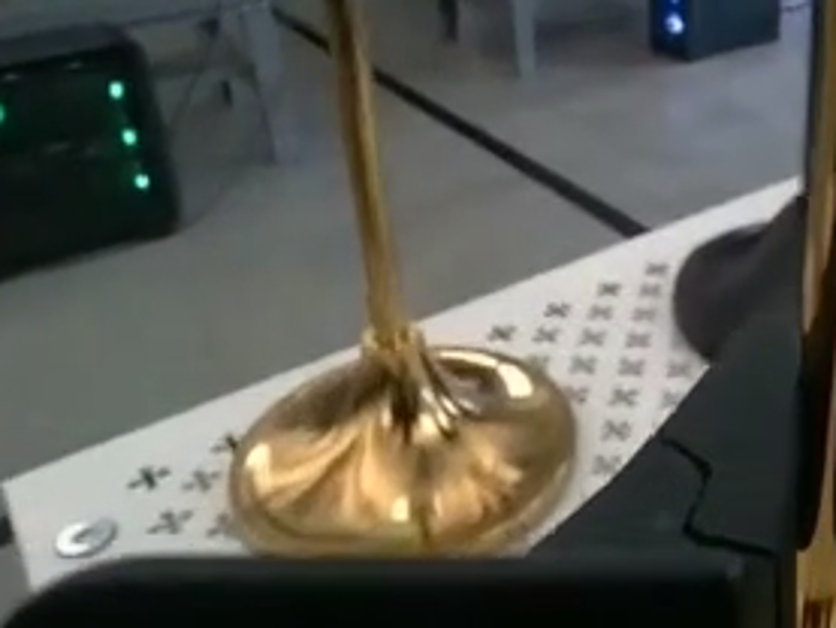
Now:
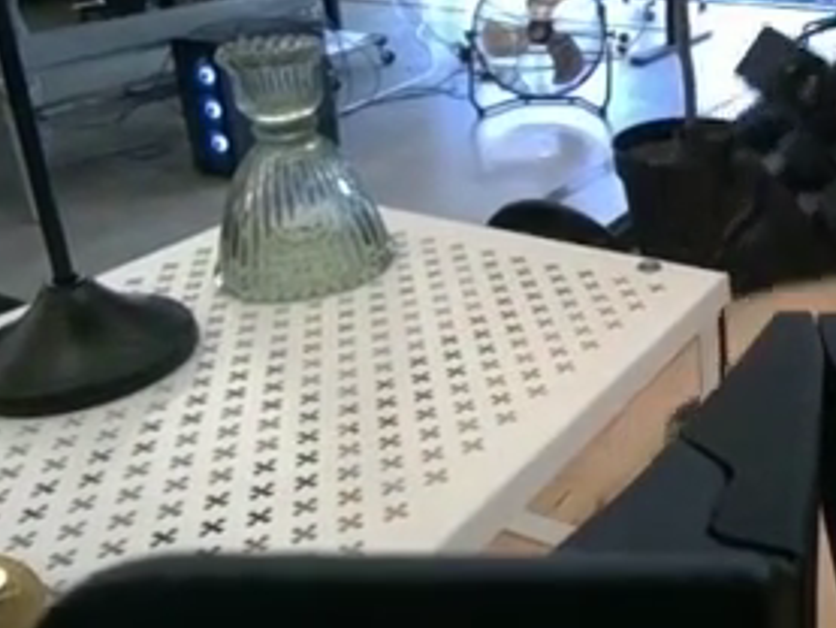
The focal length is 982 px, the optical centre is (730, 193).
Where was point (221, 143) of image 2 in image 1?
[675, 24]
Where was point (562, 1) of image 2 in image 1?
out of view
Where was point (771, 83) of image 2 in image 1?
moved
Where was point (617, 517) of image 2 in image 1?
on the gripper
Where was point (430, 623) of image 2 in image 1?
on the gripper
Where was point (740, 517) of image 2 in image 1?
on the gripper
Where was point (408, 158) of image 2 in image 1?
out of view
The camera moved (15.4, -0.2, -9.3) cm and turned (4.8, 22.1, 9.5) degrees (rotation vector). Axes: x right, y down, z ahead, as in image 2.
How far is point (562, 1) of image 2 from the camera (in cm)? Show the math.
Match in image 1: out of view, so can't triangulate
Depth ~ 464.8 cm
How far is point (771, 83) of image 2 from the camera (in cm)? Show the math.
Match in image 1: it moved, so can't triangulate
Depth ~ 47.4 cm
